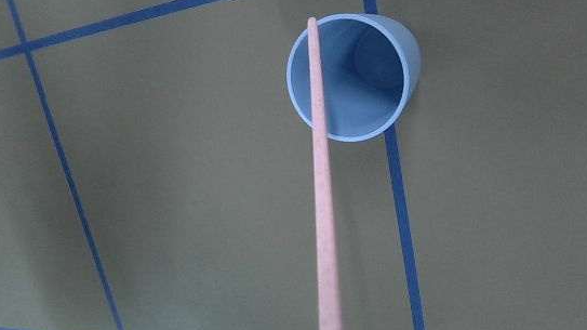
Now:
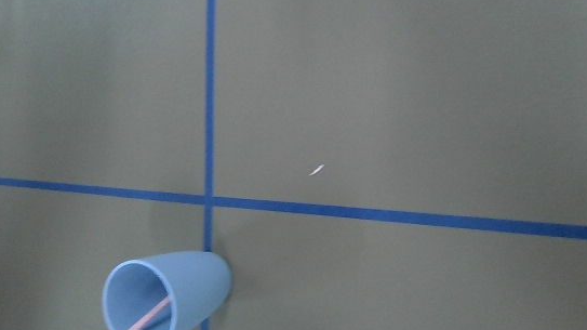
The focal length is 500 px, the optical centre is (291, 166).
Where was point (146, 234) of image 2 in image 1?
[280, 32]
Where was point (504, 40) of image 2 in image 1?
out of view
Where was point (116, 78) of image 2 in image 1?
out of view
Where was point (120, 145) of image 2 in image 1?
out of view
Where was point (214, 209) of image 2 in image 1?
out of view
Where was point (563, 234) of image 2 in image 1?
out of view
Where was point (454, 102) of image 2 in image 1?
out of view
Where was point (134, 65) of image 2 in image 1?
out of view
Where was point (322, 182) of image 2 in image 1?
out of view
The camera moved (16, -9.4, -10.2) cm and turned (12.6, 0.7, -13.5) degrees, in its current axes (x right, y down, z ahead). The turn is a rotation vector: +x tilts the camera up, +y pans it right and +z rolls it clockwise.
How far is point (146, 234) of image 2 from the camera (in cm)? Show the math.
Same point in image 1: (280, 32)
Lens distortion: small
Without the rotation = (280, 32) rotated by (-12.6, -0.7, 13.5) degrees = (292, 144)
Parallax in x = 292 - 146 = 146 px
Pixels from centre = 292 - 291 = 1 px
Depth = (focal length * move right - pixels from centre * move ahead) / parallax = (500 * 16 - 1 * (-10.2)) / 146 = (8000 - (-10.2)) / 146 = 8010.2 / 146 = 54.9 cm
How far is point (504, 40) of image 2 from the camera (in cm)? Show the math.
Same point in image 1: out of view, so can't triangulate
Estimated depth ≈ 38.1 cm
